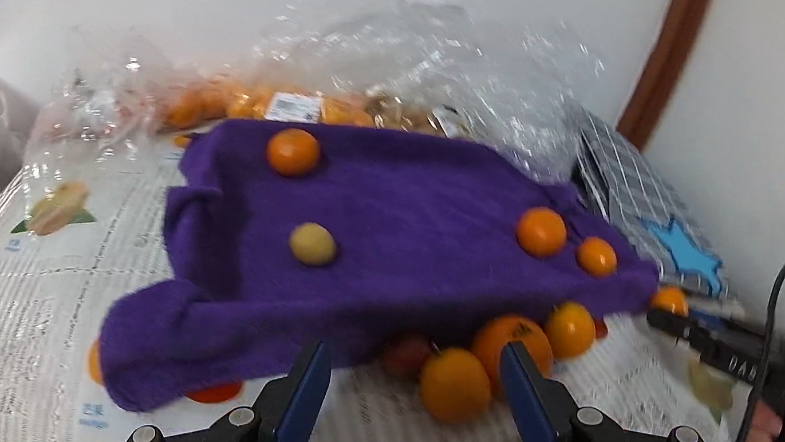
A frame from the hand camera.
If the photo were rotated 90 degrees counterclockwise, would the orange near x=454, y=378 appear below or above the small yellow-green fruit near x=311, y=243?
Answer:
above
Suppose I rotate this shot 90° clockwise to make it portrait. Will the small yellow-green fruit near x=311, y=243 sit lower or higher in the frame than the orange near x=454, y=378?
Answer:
higher
